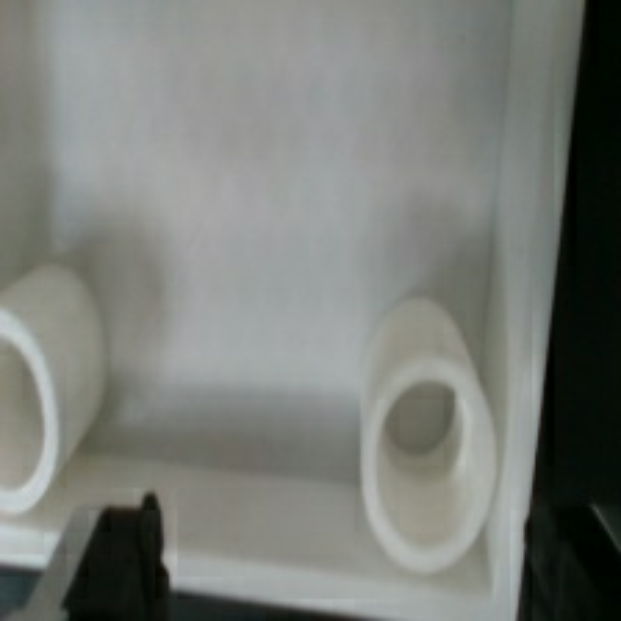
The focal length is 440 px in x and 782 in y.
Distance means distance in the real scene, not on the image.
**Question:** What's the distance between the spot at column 350, row 198 and the spot at column 92, row 117?
**Answer:** 77mm

**Question:** What's the camera's distance to the spot at column 198, row 259?
**Answer:** 132mm

**Question:** What's the distance to the spot at column 59, row 56 from the camera position?
**Answer:** 127mm

**Question:** Estimate how far from the lens the spot at column 92, row 117 is.
**Answer:** 129mm

**Question:** Could you estimate how far the spot at column 453, row 461 is from the camera?
**Answer:** 120mm

**Question:** Range to the spot at column 350, row 198?
**Answer:** 127mm

